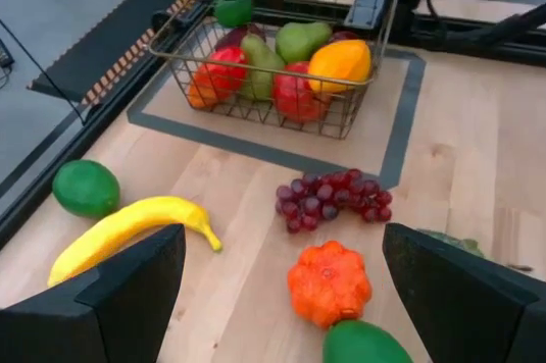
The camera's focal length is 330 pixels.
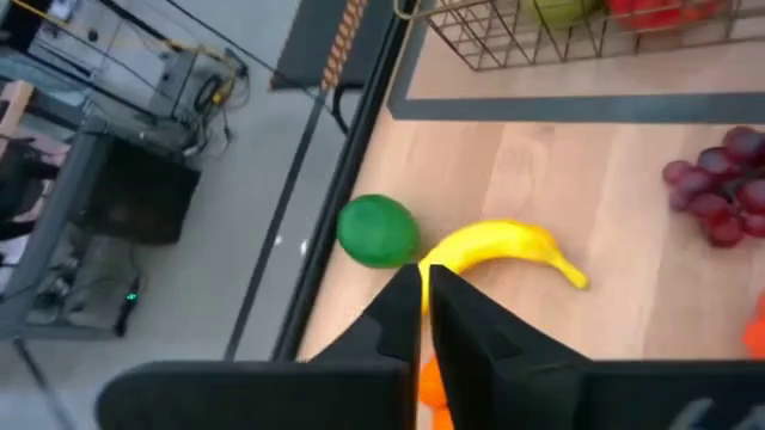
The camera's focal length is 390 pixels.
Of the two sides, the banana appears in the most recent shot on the right.
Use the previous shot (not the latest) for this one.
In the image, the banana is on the left.
